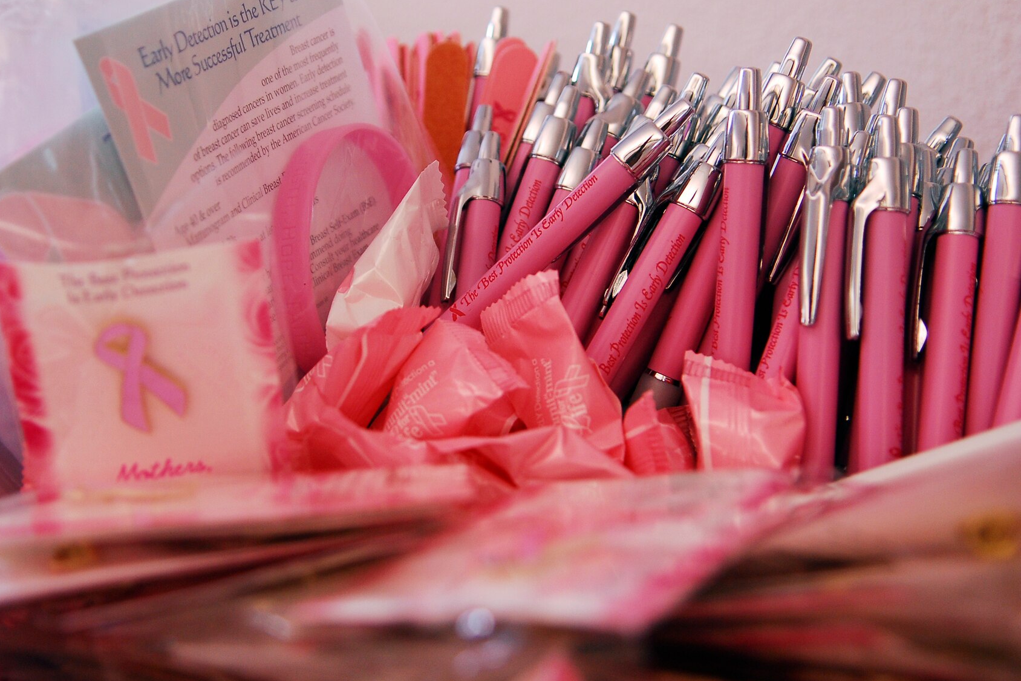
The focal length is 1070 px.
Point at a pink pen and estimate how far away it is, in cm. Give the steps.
Location: (824, 289)
Endpoints: (816, 474), (827, 107)
Span in the image = √((827 - 816)² + (474 - 107)²) = 367 px
Actual span ≈ 8.8 cm
Depth = focal length × actual span / span in the image = 1070 × 8.8 / 367 = 25.7 cm
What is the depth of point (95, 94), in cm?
25.2
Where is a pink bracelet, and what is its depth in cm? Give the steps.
Location: (299, 226)
Endpoints: (299, 368), (357, 124)
Span in the image = √((357 - 299)² + (368 - 124)²) = 251 px
Actual span ≈ 6.6 cm
Depth = focal length × actual span / span in the image = 1070 × 6.6 / 251 = 28.1 cm
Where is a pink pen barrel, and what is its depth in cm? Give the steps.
Location: (825, 354)
Endpoints: (813, 475), (837, 201)
Span in the image = √((837 - 813)² + (475 - 201)²) = 275 px
Actual span ≈ 6.6 cm
Depth = focal length × actual span / span in the image = 1070 × 6.6 / 275 = 25.7 cm
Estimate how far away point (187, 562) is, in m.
0.183
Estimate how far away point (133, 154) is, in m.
0.255
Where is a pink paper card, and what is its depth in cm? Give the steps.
Location: (140, 364)
Endpoints: (9, 366), (273, 364)
Span in the image = √((273 - 9)² + (366 - 364)²) = 264 px
Actual span ≈ 5.5 cm
Depth = focal length × actual span / span in the image = 1070 × 5.5 / 264 = 22.3 cm
